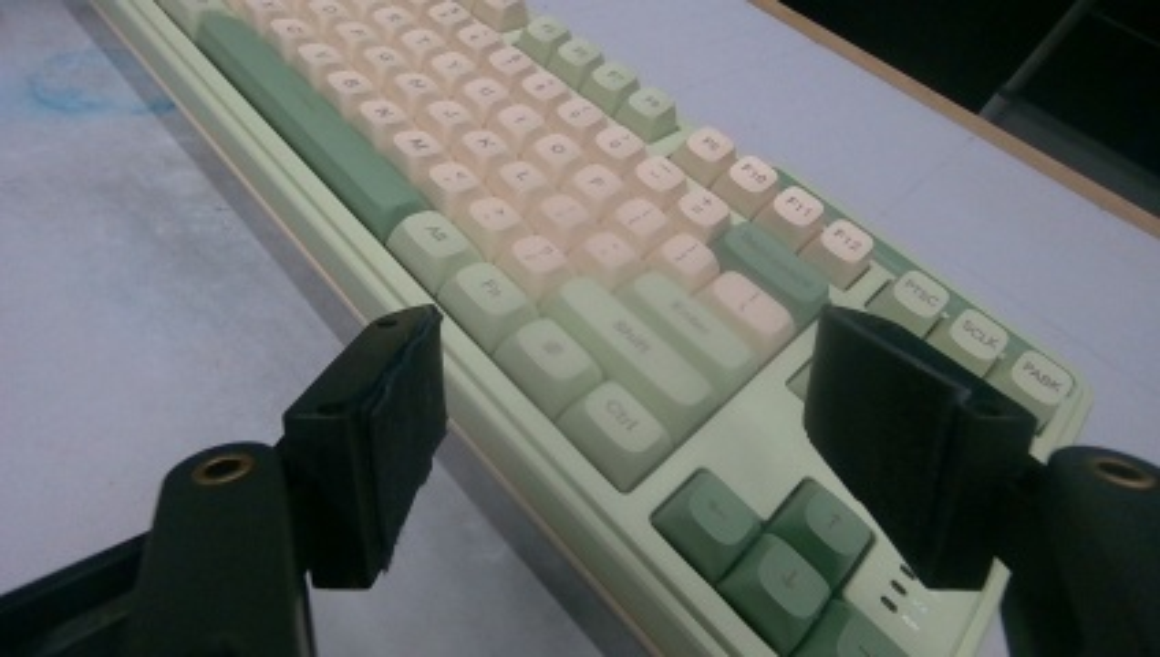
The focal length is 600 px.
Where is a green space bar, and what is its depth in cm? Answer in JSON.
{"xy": [357, 171], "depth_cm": 17.1}
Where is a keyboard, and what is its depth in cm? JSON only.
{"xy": [496, 184], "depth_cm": 18.2}
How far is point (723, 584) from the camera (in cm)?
12.3
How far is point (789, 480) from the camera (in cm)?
14.2
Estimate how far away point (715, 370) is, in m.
0.151
